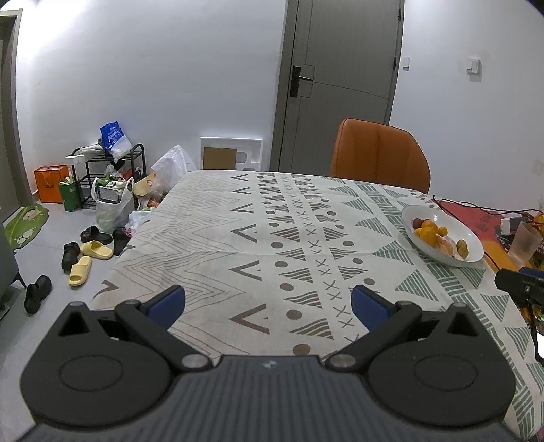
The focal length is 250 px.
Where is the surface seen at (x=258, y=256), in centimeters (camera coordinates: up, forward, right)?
(-4.4, 37.4, -1.7)

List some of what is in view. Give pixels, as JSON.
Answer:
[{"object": "frosted cup", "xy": [525, 245]}, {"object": "wire rack", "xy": [112, 167]}]

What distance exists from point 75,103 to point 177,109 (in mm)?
989

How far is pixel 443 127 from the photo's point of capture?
110.7 centimetres

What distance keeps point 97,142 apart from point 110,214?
0.714 m

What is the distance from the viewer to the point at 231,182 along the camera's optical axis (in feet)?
1.966

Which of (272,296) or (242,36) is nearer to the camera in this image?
(272,296)

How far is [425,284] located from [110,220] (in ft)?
5.913

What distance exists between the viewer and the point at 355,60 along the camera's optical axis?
4.828 feet

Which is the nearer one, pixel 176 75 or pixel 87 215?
pixel 176 75

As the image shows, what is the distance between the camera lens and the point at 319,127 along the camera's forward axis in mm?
1748

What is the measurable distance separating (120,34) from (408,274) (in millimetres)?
2214

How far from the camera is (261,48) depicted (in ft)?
4.684

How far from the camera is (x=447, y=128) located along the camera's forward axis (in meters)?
1.074

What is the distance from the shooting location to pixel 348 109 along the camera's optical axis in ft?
5.505

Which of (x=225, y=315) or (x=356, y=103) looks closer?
(x=225, y=315)

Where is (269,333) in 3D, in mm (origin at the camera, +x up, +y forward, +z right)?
(-116, 260, -1)

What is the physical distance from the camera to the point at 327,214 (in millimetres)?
495
